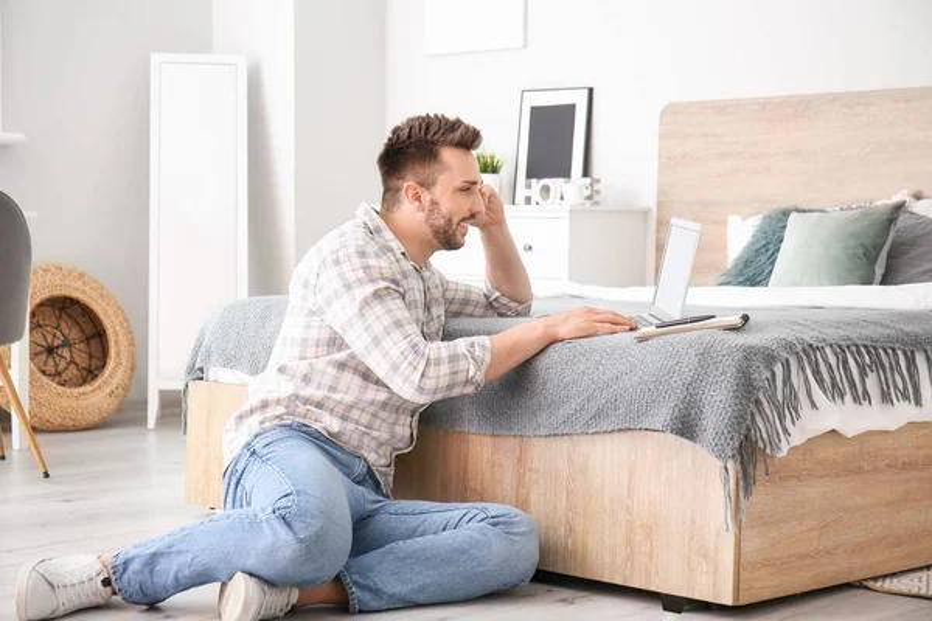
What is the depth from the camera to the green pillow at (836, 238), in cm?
394.1
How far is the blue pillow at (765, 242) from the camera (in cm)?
423.8
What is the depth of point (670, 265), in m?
2.951
